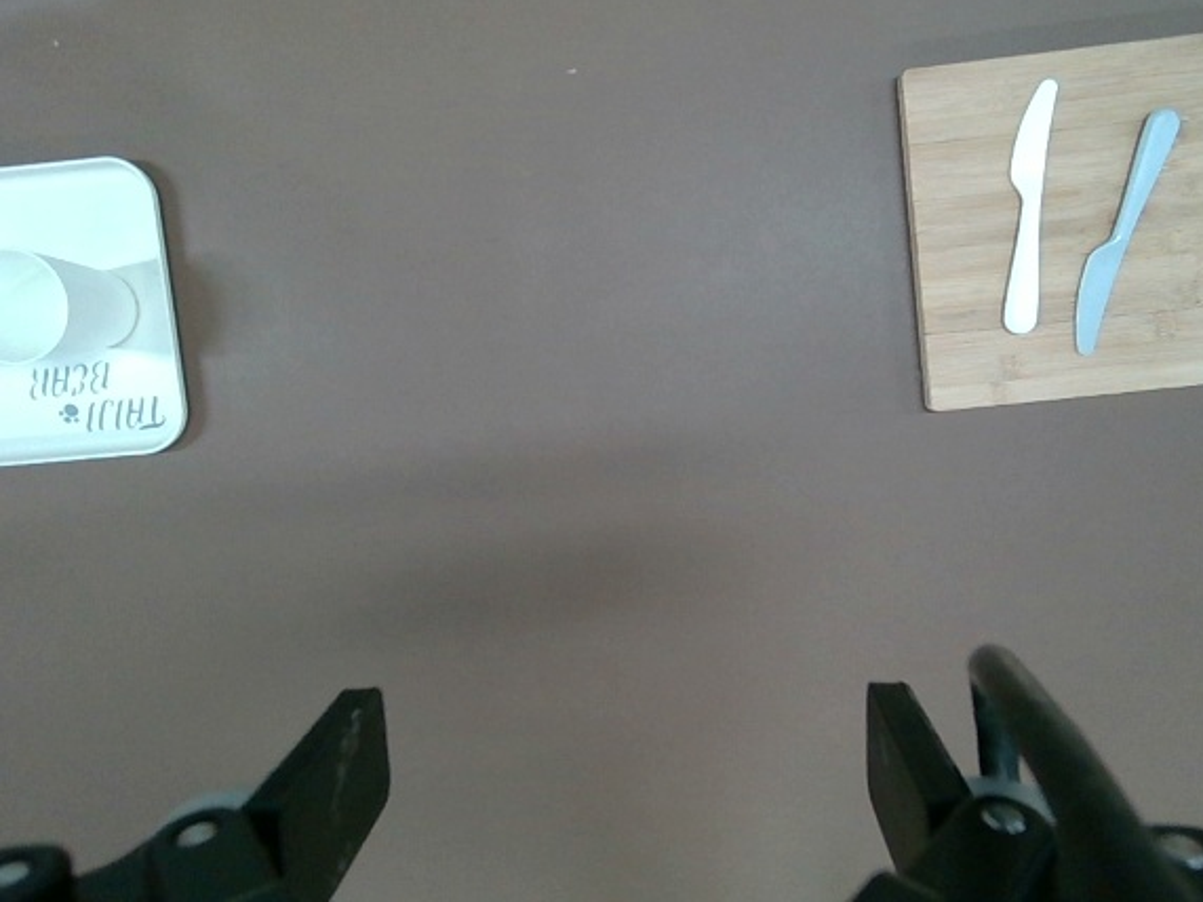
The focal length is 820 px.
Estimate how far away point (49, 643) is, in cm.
63.3
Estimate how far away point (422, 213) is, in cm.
59.4
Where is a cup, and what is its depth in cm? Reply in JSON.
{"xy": [45, 304], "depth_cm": 57.1}
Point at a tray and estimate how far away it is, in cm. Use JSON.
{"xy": [119, 405], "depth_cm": 61.3}
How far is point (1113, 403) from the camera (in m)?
0.582
